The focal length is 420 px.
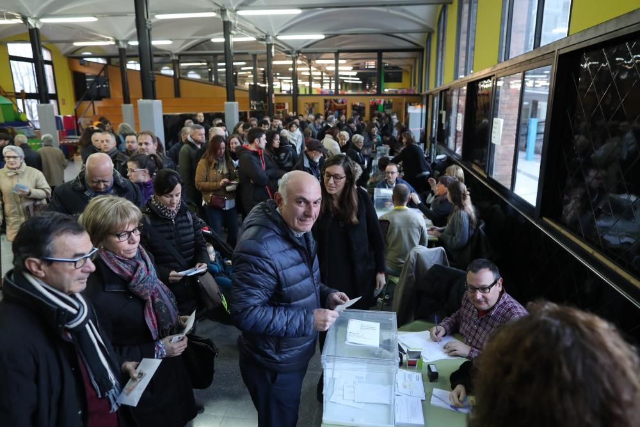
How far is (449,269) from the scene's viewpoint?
297 centimetres

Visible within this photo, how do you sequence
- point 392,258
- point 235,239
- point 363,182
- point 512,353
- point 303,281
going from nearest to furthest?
point 512,353 → point 303,281 → point 392,258 → point 235,239 → point 363,182

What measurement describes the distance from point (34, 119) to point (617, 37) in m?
23.4

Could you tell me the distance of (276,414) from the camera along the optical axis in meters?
2.06

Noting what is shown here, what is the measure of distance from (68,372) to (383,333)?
131 cm

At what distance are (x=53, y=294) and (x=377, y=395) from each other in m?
1.36

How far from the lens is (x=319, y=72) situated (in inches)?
923

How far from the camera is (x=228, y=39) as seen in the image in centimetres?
1138

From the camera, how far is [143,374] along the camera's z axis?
1.88 m

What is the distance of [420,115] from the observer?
49.4ft

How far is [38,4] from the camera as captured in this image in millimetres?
11156

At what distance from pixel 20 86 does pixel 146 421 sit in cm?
2215

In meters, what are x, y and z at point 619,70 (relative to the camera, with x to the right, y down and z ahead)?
(1.77, -0.84, 2.49)

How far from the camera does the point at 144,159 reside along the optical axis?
13.3 feet

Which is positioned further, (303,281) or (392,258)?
(392,258)

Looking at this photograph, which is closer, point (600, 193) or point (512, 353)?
point (512, 353)

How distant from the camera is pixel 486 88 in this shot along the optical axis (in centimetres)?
602

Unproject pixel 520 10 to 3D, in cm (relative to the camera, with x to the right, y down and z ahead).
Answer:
(230, -233, 482)

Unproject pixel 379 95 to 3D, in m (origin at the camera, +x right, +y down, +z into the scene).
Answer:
(2.71, -5.38, 19.22)

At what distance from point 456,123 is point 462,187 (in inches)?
188

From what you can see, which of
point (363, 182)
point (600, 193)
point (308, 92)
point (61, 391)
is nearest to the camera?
point (61, 391)

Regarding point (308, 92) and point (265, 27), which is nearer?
point (265, 27)

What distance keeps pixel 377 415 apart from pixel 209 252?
1959 mm
